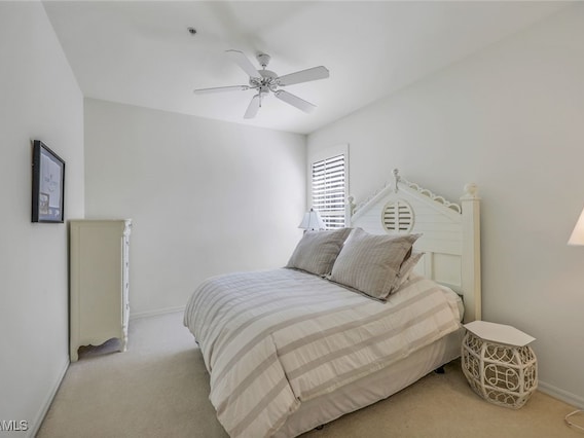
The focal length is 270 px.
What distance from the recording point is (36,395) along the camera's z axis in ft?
5.11

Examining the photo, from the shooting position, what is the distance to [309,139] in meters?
4.59

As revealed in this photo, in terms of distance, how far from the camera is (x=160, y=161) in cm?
352

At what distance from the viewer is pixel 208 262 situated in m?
3.82

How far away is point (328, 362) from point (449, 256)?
5.22ft

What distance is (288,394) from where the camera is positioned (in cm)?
131

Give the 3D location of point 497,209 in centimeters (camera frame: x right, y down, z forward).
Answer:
(162, -8, 220)

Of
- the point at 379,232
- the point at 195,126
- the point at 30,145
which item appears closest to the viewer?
the point at 30,145

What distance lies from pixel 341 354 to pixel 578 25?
258 centimetres

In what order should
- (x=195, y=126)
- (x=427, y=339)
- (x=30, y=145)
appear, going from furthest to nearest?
1. (x=195, y=126)
2. (x=427, y=339)
3. (x=30, y=145)

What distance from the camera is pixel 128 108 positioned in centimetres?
333

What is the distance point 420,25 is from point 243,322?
7.83ft

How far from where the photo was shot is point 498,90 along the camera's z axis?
2212mm

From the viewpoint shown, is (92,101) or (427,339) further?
(92,101)

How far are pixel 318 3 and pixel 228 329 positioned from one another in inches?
84.2

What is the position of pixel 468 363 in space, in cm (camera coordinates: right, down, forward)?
(123, 101, 194)

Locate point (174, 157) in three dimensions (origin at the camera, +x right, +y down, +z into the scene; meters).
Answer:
(-1.57, -0.81, 3.60)

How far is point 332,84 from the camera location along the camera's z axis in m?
2.90

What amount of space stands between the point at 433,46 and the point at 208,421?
318 centimetres

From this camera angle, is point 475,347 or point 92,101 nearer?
point 475,347

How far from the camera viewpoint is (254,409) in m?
1.25

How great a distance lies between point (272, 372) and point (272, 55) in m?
2.37
